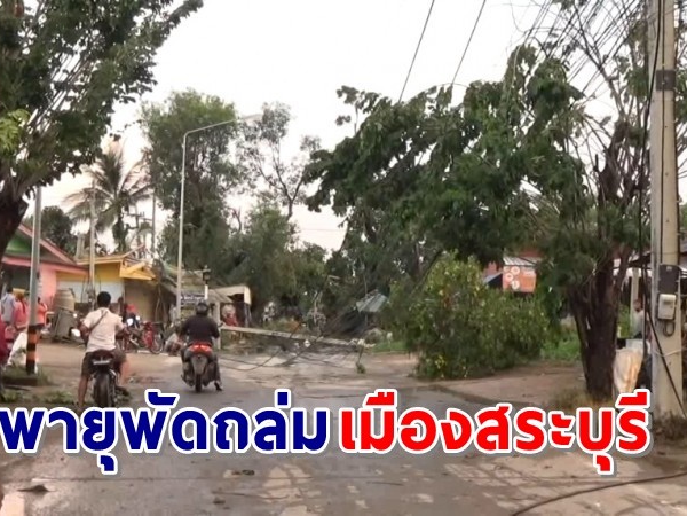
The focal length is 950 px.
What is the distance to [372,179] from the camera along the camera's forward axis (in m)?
13.6

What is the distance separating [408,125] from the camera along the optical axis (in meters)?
13.1

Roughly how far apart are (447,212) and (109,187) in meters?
34.4

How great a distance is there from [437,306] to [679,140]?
8.20 m

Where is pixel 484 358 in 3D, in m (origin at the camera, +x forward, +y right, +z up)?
(20.20, 2.99, -2.12)

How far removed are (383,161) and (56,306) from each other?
2388cm

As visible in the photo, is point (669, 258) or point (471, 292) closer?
point (669, 258)

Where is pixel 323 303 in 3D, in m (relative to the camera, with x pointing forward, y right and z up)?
(39.90, -0.84, -1.90)

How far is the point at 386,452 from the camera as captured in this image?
10.1 metres

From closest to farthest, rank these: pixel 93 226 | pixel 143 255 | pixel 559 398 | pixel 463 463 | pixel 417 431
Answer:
pixel 463 463, pixel 417 431, pixel 559 398, pixel 93 226, pixel 143 255

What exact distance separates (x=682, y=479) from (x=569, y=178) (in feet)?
13.9

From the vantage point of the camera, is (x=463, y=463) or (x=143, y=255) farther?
(x=143, y=255)

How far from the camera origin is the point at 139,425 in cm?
1125

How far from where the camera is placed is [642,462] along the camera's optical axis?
9.75m

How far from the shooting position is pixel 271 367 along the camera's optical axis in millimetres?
24864

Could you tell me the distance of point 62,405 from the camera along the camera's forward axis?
13.4 metres

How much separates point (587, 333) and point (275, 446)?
5.43 meters

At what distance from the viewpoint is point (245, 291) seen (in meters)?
43.6

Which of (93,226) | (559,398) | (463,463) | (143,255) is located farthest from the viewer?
(143,255)

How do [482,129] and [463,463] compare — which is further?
[482,129]

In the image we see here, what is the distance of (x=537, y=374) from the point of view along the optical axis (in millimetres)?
19838

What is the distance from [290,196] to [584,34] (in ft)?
119

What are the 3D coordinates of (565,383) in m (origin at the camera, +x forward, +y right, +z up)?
(17.34, 4.01, -2.27)
